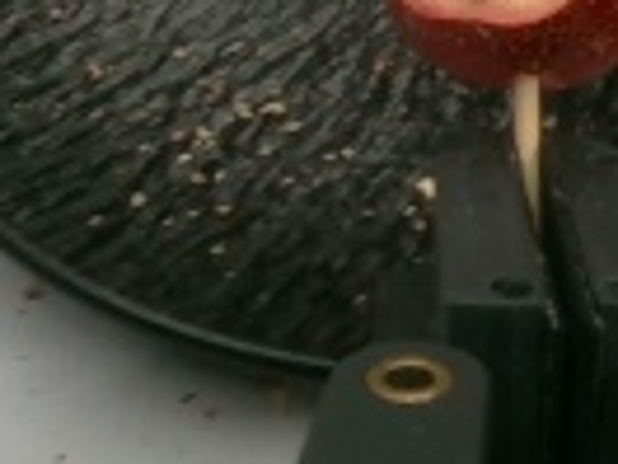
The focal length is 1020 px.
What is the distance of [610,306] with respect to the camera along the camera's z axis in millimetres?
75

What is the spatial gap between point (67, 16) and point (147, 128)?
3.6cm

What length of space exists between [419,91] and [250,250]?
5.7 centimetres

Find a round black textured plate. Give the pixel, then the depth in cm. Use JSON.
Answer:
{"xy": [110, 39], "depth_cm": 20.3}

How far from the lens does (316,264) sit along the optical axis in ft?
0.545

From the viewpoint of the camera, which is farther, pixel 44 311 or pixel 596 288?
pixel 44 311

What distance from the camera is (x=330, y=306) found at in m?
0.157

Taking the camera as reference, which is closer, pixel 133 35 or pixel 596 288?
pixel 596 288

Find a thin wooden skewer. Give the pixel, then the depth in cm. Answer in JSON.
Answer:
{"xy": [522, 114], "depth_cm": 9.9}

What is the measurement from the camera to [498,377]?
79mm

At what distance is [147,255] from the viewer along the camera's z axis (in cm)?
16.1

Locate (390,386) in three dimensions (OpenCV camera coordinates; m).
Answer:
(0.006, 0.011, 0.074)

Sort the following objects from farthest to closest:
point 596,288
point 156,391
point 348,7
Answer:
point 348,7, point 156,391, point 596,288

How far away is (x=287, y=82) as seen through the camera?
20.2 centimetres

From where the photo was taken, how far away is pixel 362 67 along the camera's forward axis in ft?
0.673

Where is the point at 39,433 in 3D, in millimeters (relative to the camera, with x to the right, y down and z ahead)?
(-41, 31, 163)

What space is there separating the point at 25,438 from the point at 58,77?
0.219 ft

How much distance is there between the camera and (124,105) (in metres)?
0.190

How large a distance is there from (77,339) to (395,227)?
0.184 ft
